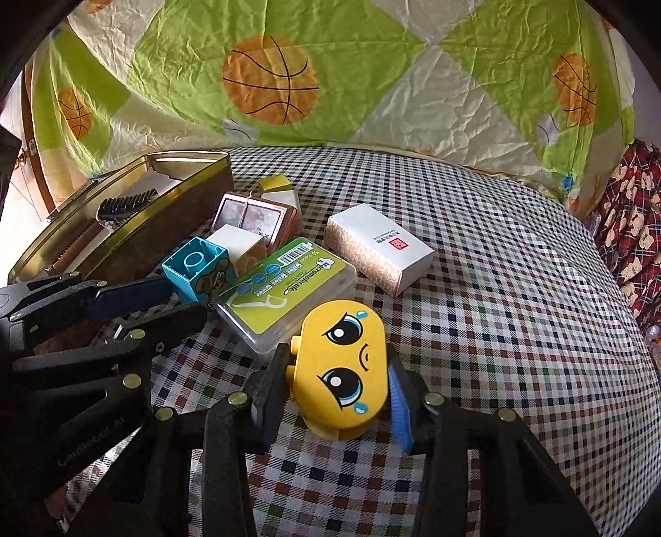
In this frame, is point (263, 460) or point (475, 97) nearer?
point (263, 460)

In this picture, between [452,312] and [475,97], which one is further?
[475,97]

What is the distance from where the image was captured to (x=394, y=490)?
0.291 feet

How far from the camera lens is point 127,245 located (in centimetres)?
14.8

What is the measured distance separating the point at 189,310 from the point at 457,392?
154 millimetres

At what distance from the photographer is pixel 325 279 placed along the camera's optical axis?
0.476 feet

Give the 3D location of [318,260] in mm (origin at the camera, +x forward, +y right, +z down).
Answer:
(155, -9, -15)

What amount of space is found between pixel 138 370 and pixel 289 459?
0.258 feet

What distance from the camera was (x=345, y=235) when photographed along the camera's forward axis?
0.185 m

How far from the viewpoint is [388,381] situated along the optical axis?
95 millimetres

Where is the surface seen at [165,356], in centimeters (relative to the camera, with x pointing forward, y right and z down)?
(13.0, -10.6, 4.5)

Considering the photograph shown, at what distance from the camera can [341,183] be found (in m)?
0.293

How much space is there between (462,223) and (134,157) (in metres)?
0.630

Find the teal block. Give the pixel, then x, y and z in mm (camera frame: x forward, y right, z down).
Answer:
(198, 269), at (130, -76, -9)

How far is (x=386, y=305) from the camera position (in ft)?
0.553

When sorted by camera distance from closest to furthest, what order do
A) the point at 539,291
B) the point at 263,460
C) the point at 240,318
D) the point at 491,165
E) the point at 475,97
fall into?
1. the point at 263,460
2. the point at 240,318
3. the point at 539,291
4. the point at 475,97
5. the point at 491,165

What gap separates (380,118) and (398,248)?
0.917 ft

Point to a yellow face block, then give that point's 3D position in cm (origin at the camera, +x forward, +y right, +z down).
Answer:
[342,368], at (9.8, 0.4, 3.4)

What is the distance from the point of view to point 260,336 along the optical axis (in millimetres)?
120
